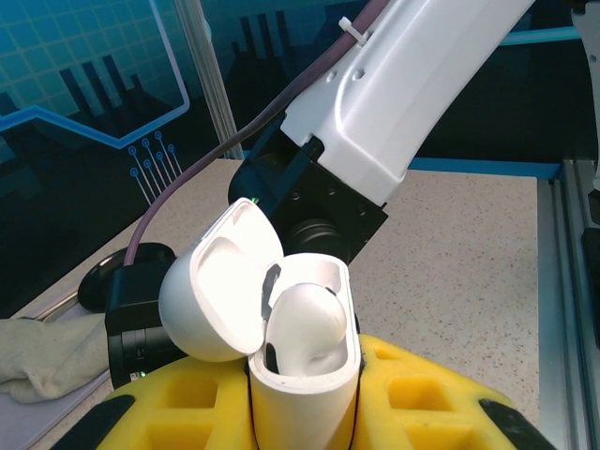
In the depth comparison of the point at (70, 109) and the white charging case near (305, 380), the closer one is the white charging case near (305, 380).
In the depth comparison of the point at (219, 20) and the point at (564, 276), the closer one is the point at (564, 276).
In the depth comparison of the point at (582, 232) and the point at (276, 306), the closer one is the point at (276, 306).
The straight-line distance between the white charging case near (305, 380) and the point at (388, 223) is 53.9cm.
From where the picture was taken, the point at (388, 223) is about 58.1cm away.
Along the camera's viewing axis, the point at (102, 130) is 66.7cm out.
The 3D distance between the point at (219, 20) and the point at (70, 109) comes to 36.4cm.
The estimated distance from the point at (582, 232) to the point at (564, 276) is 8.4cm.
